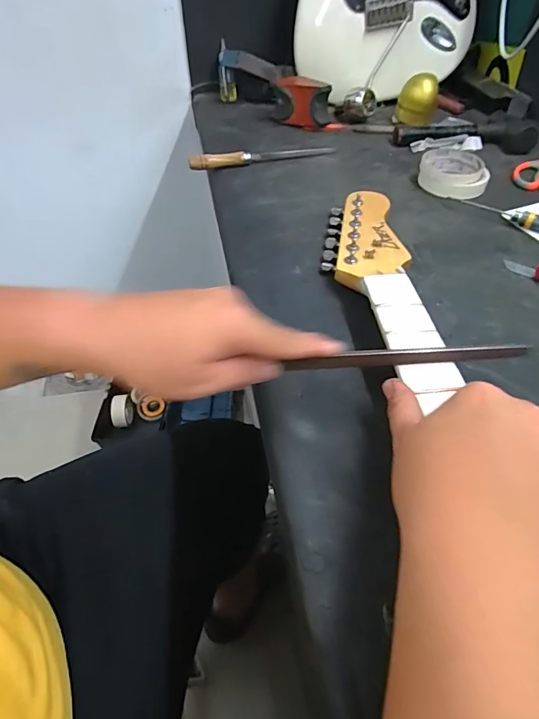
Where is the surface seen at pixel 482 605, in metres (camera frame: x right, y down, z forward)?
(0.092, 0.106, 0.176)

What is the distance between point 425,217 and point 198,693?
3.242 feet

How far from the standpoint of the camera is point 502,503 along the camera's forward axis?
0.199 m

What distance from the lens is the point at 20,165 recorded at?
127.0 centimetres

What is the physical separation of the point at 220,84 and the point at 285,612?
1119 mm

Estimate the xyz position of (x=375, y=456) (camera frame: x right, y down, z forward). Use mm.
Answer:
(79, 72, 305)

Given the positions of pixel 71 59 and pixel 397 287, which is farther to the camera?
pixel 71 59

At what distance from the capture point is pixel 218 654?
88.6 cm

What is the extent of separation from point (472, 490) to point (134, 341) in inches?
8.21

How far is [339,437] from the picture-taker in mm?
319

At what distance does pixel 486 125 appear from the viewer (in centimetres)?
66.7

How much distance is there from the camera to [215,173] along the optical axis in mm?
611

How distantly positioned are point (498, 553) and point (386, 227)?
1.230 ft

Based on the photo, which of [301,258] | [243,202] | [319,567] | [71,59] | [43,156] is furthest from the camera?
[43,156]

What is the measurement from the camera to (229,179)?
603mm

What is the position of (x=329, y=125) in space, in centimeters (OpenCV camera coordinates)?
(10.4, -40.4, 70.6)

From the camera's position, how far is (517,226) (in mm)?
512

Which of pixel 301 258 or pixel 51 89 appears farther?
pixel 51 89

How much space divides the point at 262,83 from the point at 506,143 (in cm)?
44.8

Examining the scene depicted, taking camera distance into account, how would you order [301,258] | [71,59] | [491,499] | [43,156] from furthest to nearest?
[43,156] > [71,59] > [301,258] > [491,499]

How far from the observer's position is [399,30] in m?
0.711

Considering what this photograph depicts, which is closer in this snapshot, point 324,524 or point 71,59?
point 324,524

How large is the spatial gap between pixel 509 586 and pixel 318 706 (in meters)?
0.840
